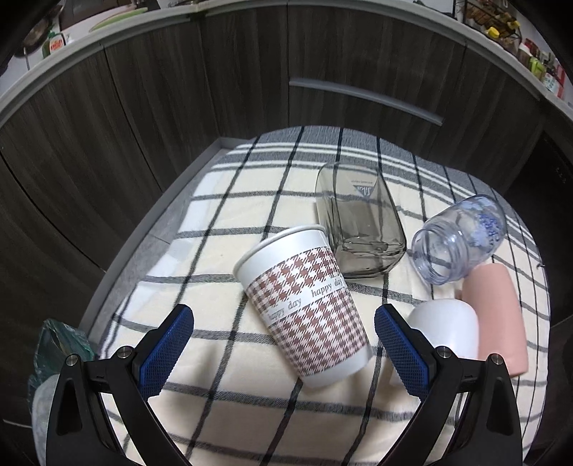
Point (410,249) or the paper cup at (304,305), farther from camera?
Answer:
point (410,249)
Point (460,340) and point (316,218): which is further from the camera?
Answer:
point (316,218)
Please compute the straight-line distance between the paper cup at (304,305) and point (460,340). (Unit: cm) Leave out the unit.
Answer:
10.7
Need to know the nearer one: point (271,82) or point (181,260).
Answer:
point (181,260)
